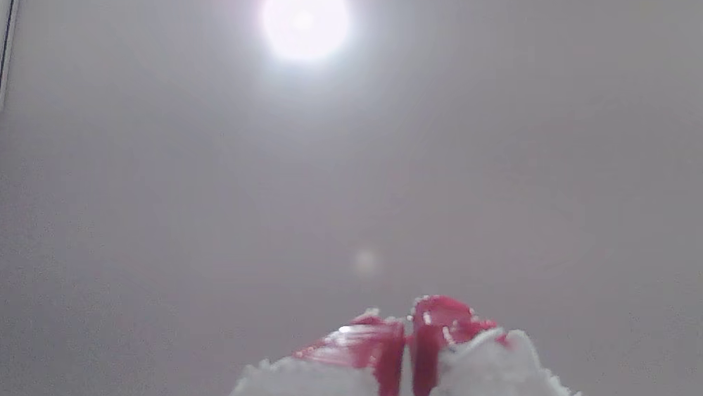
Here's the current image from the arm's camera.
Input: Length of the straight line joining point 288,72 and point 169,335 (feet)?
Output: 2.1
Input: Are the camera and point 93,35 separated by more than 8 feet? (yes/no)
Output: No.
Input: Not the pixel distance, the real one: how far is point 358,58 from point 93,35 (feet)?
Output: 2.0
